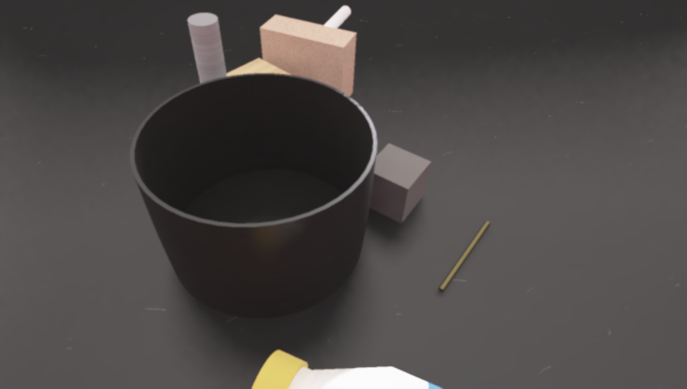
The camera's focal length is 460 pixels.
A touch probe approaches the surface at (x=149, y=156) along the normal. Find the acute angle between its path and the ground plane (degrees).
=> roughly 0 degrees
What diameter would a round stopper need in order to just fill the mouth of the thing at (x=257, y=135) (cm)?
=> roughly 11.8 cm
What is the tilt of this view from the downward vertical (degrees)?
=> roughly 45 degrees
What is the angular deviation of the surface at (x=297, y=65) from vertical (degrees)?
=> roughly 0 degrees
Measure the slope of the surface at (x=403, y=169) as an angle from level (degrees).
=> roughly 0 degrees
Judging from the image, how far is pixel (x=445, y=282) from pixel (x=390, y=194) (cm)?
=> roughly 6.3 cm
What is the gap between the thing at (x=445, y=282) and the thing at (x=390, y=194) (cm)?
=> roughly 4.3 cm
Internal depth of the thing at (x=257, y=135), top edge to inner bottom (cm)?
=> roughly 7.5 cm
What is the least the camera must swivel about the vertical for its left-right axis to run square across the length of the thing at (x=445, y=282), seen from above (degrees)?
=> roughly 34 degrees
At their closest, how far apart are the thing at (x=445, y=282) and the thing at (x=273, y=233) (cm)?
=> roughly 4.9 cm
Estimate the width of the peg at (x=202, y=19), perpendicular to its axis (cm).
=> roughly 1.9 cm
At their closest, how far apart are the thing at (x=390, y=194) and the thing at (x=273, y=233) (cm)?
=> roughly 0.5 cm
